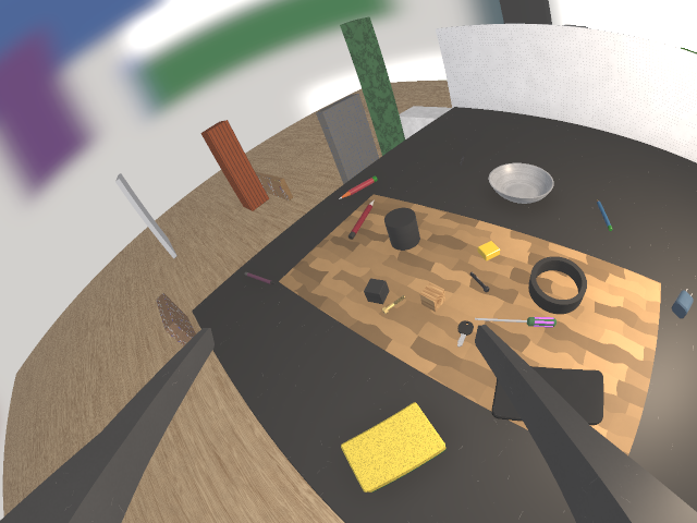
The sponge at column 392, row 448 is how far from the camera? No need to be exact. The depth is 11 inches.
Measure the phone at column 569, row 386 to the block at column 432, row 296, straight line. No need to be exact. That's roughly 9 inches.
i need the depth for the screwdriver at column 529, row 321
No need to be exact. About 13 inches from the camera.
Where along the depth axis is the phone at column 569, row 386, counting from the camera? No need to be exact. Maybe 10 inches.
what's the real distance the bolt at column 393, row 304 to point column 459, row 109
No need to be exact. About 36 inches.
Which is further off, the key at column 464, row 331 or point column 459, row 109? That would be point column 459, row 109.
The bolt at column 393, row 304 is how far from the camera? No need to be exact. Approximately 18 inches.
